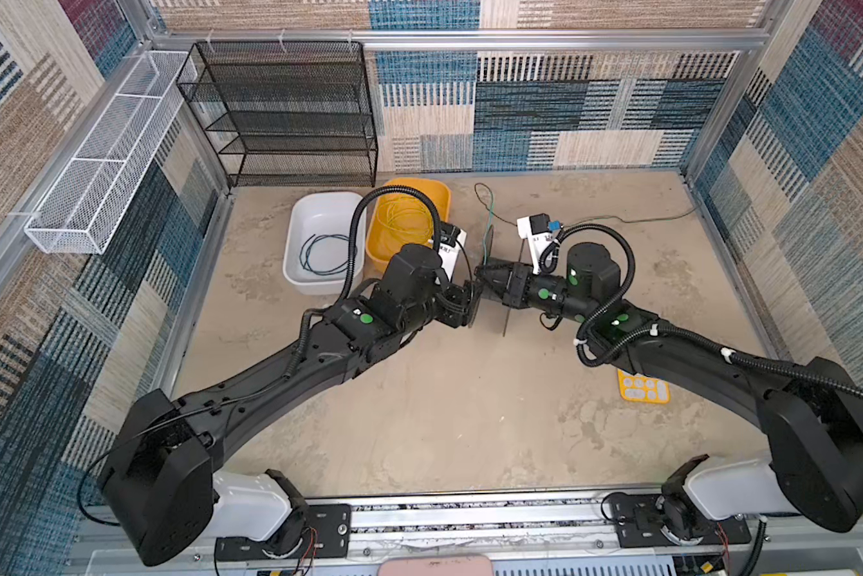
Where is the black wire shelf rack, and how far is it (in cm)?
(278, 112), 112.3 cm
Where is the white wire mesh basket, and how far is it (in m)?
(80, 210), 0.716 m
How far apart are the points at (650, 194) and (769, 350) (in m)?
0.43
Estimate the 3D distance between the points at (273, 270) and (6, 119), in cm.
52.2
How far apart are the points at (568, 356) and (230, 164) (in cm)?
91.8
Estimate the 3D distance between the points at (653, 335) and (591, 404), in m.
0.32
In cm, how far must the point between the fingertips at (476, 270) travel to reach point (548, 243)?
12.9
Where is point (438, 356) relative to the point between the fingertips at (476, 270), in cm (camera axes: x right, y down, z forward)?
-6.3, 17.9, 13.4
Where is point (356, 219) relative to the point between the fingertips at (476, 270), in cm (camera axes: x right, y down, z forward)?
-17.0, -8.3, -15.9
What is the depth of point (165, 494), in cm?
39.9
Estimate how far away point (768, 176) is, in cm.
99.8
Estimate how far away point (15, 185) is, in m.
0.66
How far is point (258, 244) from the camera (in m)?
1.12
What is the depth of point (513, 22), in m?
0.98
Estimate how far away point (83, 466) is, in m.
0.76
